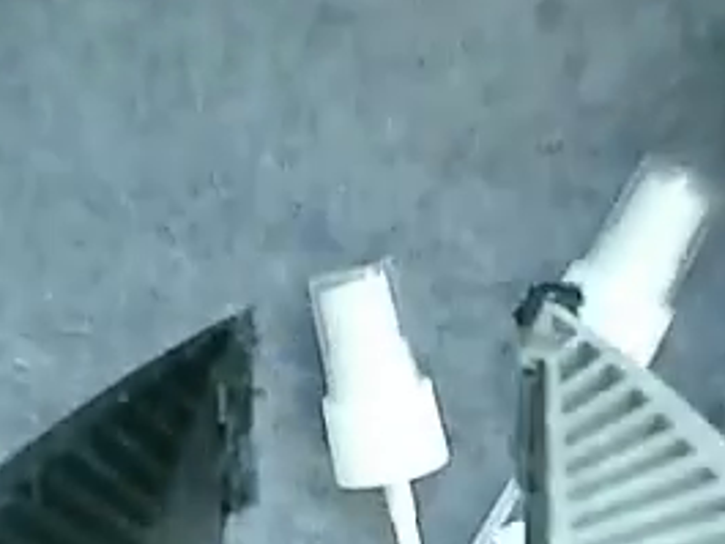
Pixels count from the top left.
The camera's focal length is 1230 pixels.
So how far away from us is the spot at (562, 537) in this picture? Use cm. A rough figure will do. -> It's 10 centimeters away.
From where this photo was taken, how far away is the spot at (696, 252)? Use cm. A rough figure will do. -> Roughly 25 centimeters.
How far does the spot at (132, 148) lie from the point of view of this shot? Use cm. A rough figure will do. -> Looks like 25 centimeters.
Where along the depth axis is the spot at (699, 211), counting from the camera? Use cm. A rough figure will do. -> Depth: 24 centimeters.
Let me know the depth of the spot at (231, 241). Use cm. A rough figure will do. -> 25 centimeters or so.
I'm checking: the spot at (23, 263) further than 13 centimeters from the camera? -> Yes.
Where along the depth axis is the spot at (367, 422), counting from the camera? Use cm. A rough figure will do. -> Estimated at 24 centimeters.
